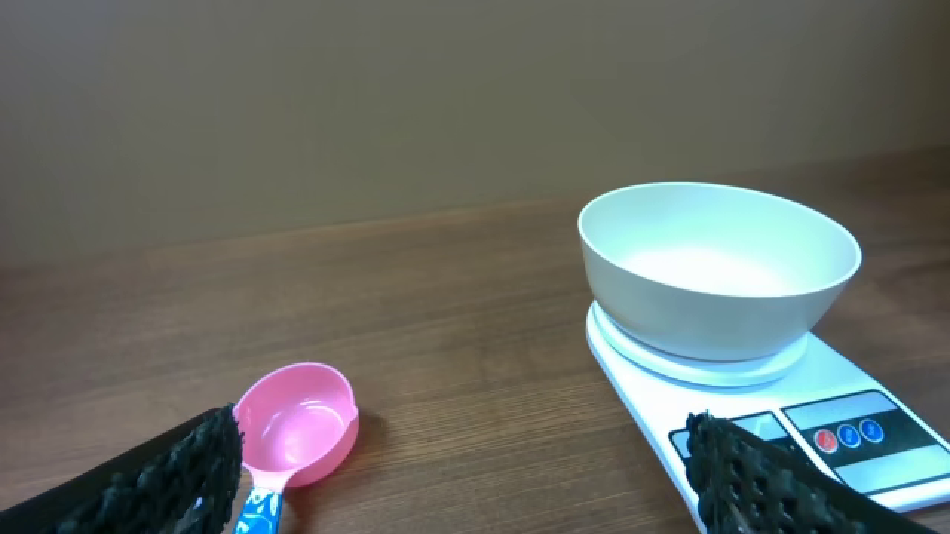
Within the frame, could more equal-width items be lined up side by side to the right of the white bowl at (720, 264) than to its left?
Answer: No.
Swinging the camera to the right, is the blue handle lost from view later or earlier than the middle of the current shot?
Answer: Earlier.
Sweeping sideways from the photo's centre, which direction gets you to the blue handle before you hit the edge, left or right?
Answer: Left.
